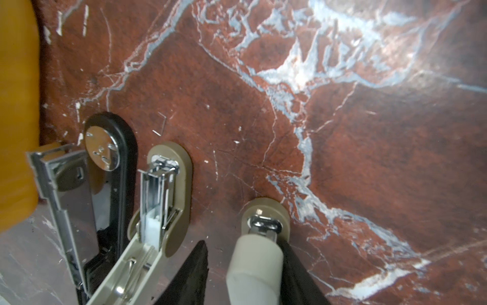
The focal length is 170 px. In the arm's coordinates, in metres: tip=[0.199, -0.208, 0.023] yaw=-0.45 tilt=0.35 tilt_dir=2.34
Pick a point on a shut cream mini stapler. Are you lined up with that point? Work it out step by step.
Shut cream mini stapler: at (255, 258)
Spot straight below the gripper: (241, 250)
Gap right in the picture ~ 0.012 m
Gap up in the picture ~ 0.017 m, ignoring height (the point only appears below the landing spot because of the viewpoint)
Picture right, in the arm's axes = (cos(yaw), sin(yaw)) = (cos(-0.45), sin(-0.45)) = (0.900, -0.435)
Picture up, in the arm's axes = (-sin(yaw), cos(yaw)) = (0.435, 0.900)
Move = gap right * picture right + gap up * picture up = 0.012 * (0.900, -0.435) + 0.017 * (0.435, 0.900) = (0.018, 0.010) m
New position = tip + move = (0.199, -0.208) + (0.018, 0.010) = (0.217, -0.198) m
Distance to move = sqrt(0.018**2 + 0.010**2) = 0.021 m
Lined up (within 0.02 m)? 0.021 >= 0.02, so no
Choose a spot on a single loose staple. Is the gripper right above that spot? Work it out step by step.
Single loose staple: at (163, 125)
Spot straight below the gripper: (241, 250)
Gap right in the picture ~ -0.055 m
Gap up in the picture ~ 0.058 m
Picture right, in the arm's axes = (cos(yaw), sin(yaw)) = (cos(-0.45), sin(-0.45)) = (0.900, -0.435)
Picture up, in the arm's axes = (-sin(yaw), cos(yaw)) = (0.435, 0.900)
Move = gap right * picture right + gap up * picture up = -0.055 * (0.900, -0.435) + 0.058 * (0.435, 0.900) = (-0.024, 0.076) m
New position = tip + move = (0.199, -0.208) + (-0.024, 0.076) = (0.175, -0.132) m
Distance to move = sqrt((-0.024)**2 + 0.076**2) = 0.080 m
Lined up (within 0.02 m)? 0.080 >= 0.02, so no
